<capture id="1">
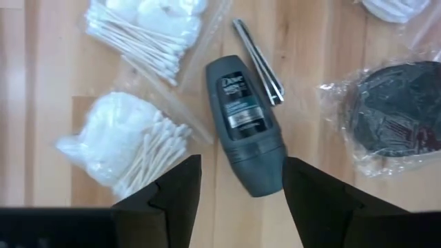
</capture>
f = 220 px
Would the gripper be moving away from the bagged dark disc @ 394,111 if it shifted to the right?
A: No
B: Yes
A
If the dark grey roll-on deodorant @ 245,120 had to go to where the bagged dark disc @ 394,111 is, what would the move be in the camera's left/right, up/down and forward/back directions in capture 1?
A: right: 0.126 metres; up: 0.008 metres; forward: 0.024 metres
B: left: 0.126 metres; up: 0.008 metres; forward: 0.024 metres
A
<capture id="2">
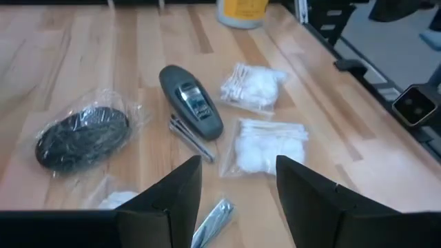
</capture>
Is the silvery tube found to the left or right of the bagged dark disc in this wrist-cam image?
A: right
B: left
A
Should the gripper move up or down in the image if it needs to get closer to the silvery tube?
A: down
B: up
A
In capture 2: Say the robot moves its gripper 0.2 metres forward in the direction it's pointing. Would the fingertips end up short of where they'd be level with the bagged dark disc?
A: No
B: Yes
A
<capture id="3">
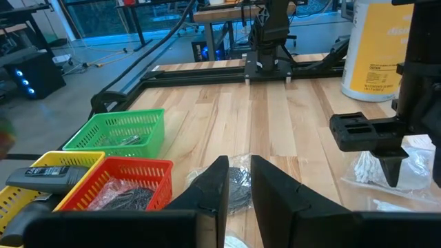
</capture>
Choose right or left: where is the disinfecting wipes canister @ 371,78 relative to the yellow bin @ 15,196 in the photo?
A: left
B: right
B
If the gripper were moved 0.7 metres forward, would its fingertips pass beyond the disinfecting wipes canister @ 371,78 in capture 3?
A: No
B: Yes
B
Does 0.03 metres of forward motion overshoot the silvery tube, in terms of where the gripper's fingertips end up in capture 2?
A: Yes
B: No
B
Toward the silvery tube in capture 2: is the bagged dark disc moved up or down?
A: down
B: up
A
